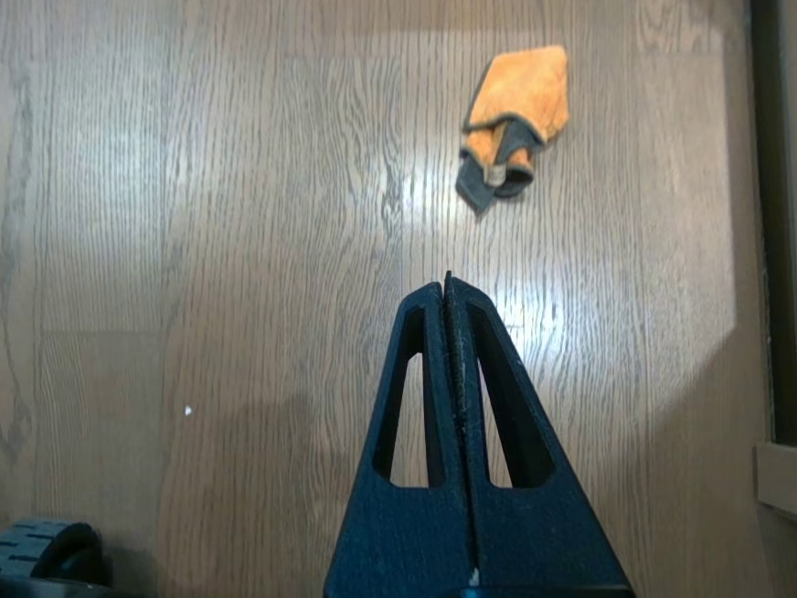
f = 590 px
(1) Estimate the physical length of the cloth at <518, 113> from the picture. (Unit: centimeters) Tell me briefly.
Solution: The longest visible dimension of the cloth at <518, 113> is 18.8cm.
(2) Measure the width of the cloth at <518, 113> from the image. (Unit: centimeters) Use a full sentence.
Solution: To grasp the cloth at <518, 113>, the gripper must open about 9.3cm.
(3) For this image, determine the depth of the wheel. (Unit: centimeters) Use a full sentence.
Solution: The estimated depth of the wheel from the camera is 49.2cm.
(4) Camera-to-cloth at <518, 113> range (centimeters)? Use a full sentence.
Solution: The camera sees the cloth at <518, 113> at a depth of 57.5cm.
